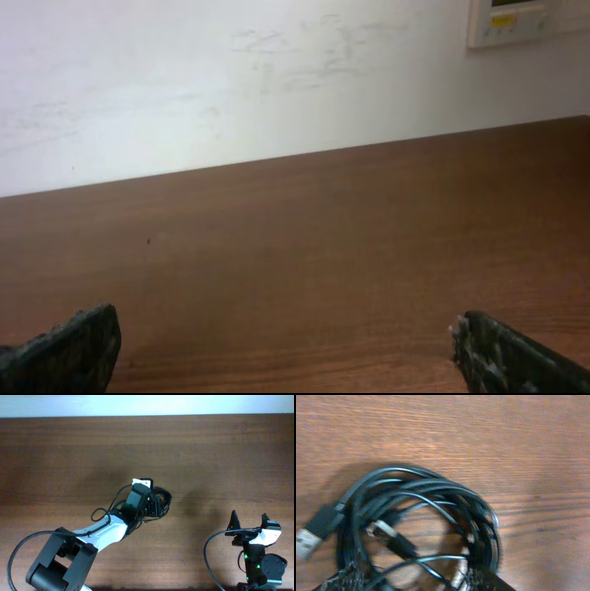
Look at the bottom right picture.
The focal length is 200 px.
Q1. Please give the horizontal and the vertical move that line up the jaws with the silver-tipped USB plug at (309, 536). Report lengths in centimeters.
A1. left: 6.1 centimeters, up: 0.9 centimeters

Q2. How far does the camera sit from the silver-tipped USB plug at (309, 536)? Report lengths in centimeters.
A2. roughly 10.7 centimeters

